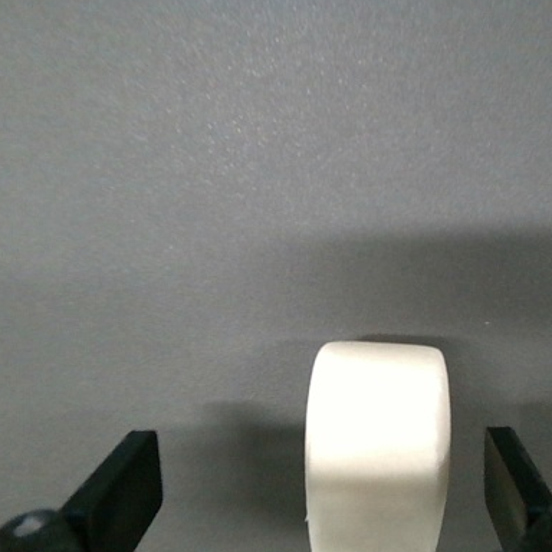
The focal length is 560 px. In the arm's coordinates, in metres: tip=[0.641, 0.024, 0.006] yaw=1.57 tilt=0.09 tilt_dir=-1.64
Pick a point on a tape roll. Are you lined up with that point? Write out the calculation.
Tape roll: at (378, 472)
Where the gripper would land: (324, 465)
Error right in the picture ~ 0.017 m
Error up in the picture ~ 0.011 m
Picture right, in the arm's axes = (cos(yaw), sin(yaw)) = (cos(1.57), sin(1.57)) = (0.001, 1.000)
Picture up, in the arm's axes = (-sin(yaw), cos(yaw)) = (-1.000, 0.001)
Move = error right * picture right + error up * picture up = 0.017 * (0.001, 1.000) + 0.011 * (-1.000, 0.001) = (-0.011, 0.017) m
New position = tip + move = (0.641, 0.024) + (-0.011, 0.017) = (0.630, 0.041) m
Distance to move = sqrt((-0.011)**2 + 0.017**2) = 0.02025 m
Lined up (within 0.02 m)? 0.02025 >= 0.02, so no
